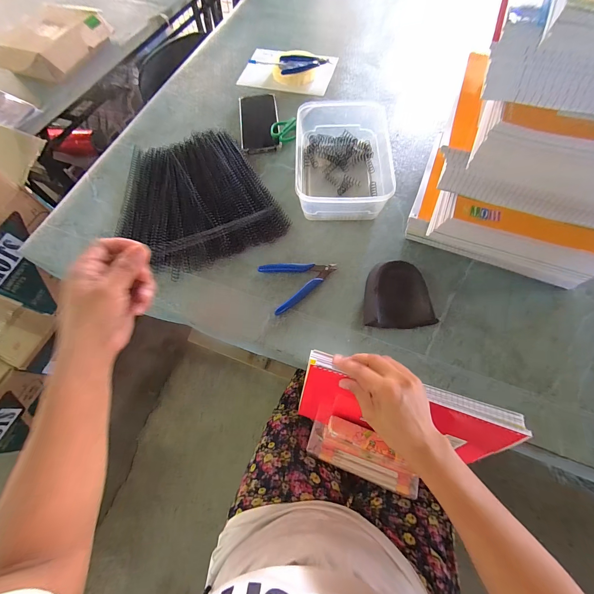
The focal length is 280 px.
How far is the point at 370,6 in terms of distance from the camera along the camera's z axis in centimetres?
83.1

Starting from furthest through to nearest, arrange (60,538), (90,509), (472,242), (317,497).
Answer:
1. (317,497)
2. (472,242)
3. (90,509)
4. (60,538)

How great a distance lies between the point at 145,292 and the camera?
29.2cm

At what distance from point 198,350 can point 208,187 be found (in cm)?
91.0

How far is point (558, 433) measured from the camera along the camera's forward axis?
0.34 m

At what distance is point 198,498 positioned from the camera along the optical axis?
1071 millimetres

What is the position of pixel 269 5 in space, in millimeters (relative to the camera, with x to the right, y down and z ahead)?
(-83, -882, 842)

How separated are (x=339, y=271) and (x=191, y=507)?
44.85 inches

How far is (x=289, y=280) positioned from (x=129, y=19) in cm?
155.1

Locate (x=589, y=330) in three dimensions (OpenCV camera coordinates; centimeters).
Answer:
(40.8, 4.7, 38.7)

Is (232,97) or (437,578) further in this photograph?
(232,97)

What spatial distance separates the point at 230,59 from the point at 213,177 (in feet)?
1.48

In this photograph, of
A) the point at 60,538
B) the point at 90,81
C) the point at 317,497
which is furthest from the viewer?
the point at 90,81

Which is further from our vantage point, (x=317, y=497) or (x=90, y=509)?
(x=317, y=497)

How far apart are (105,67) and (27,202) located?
2.213 ft

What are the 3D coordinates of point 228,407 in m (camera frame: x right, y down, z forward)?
(-0.294, 0.472, 1.185)

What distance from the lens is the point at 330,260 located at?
1.507ft

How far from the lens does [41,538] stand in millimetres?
241

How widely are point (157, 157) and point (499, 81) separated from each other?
0.56 metres

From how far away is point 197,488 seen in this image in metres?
1.08

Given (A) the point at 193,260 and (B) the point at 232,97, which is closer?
(A) the point at 193,260

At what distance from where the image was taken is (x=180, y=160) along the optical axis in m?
0.54

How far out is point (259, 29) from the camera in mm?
786
